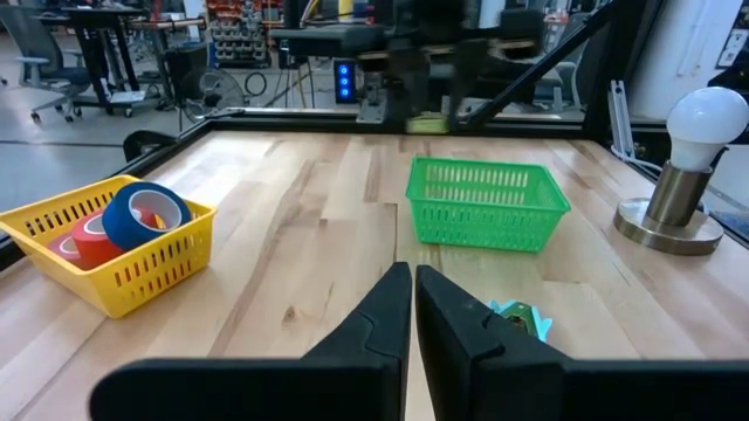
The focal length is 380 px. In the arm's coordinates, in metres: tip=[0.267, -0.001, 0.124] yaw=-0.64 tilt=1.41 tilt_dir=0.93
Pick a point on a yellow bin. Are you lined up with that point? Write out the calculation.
Yellow bin: at (129, 275)
Going straight down, the gripper lands: below the image
Offset right in the image: about -0.197 m
Offset up in the image: about 0.137 m
Image right, in the arm's axes = (cos(yaw), sin(yaw)) = (cos(-0.64), sin(-0.64)) = (0.802, -0.597)
Image up, in the arm's axes = (-sin(yaw), cos(yaw)) = (0.597, 0.802)
Move = offset right * image right + offset up * image up = -0.197 * (0.802, -0.597) + 0.137 * (0.597, 0.802) = (-0.076, 0.227) m
New position = tip + move = (0.267, -0.001) + (-0.076, 0.227) = (0.191, 0.226) m
Length of the move = sqrt((-0.076)^2 + 0.227^2) = 0.239 m
Lined up (within 0.02 m)? 0.239 >= 0.02, so no
